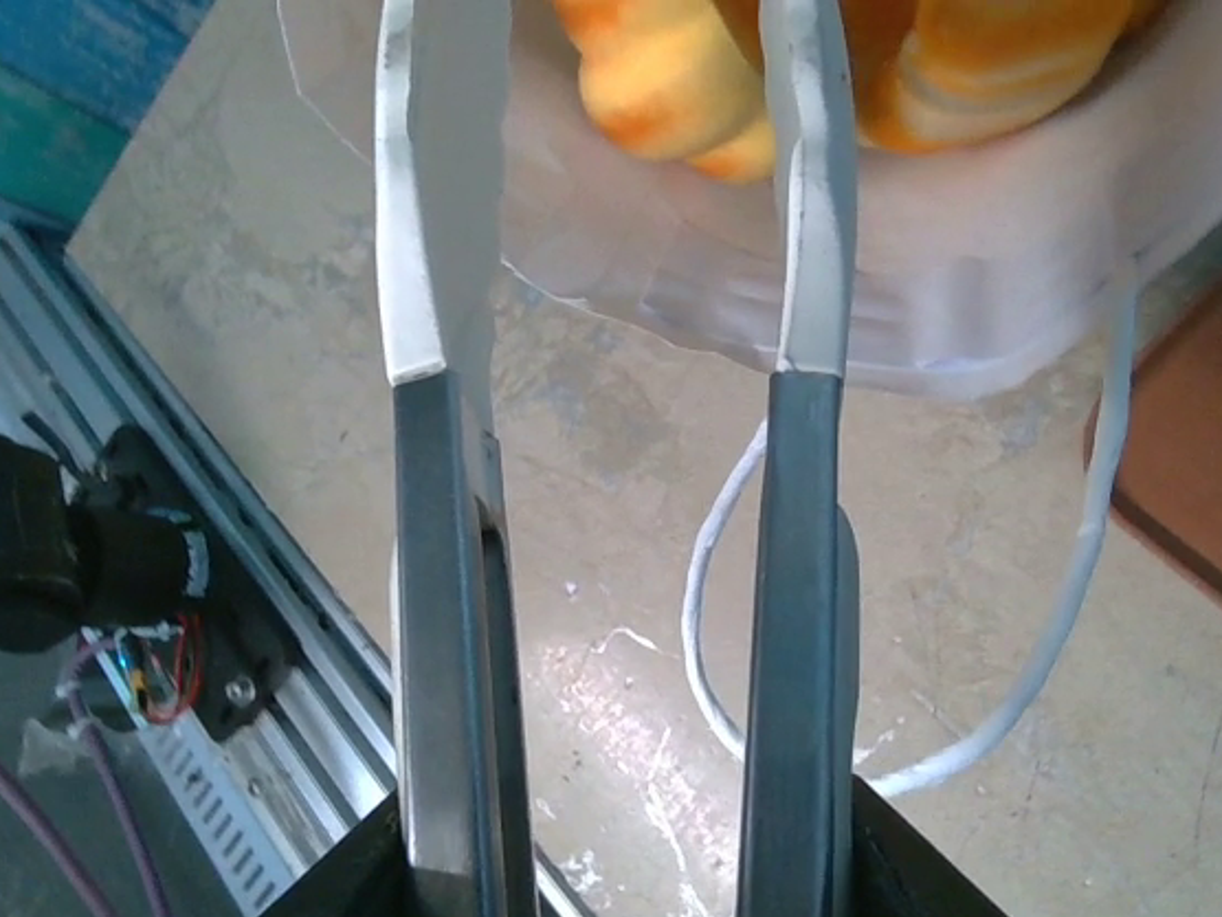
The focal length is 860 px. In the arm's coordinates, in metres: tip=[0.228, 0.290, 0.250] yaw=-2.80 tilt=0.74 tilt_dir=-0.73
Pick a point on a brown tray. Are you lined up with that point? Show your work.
Brown tray: at (1220, 471)
Where the gripper would land if lowered vertically: (631, 816)
Offset right in the image ≈ 0.106 m
Offset up in the image ≈ 0.075 m
Image right, in the arm's axes = (cos(yaw), sin(yaw)) = (cos(-2.80), sin(-2.80)) = (-0.942, -0.335)
Image up, in the arm's axes = (-sin(yaw), cos(yaw)) = (0.335, -0.942)
Move = offset right · image right + offset up · image up = 0.106 · (-0.942, -0.335) + 0.075 · (0.335, -0.942) = (-0.075, -0.106) m
Target = tip + move = (0.228, 0.290) + (-0.075, -0.106) = (0.153, 0.184) m
Length of the move = √((-0.075)² + (-0.106)²) = 0.130 m
Lined up (within 0.02 m)? 0.130 ≥ 0.02, so no
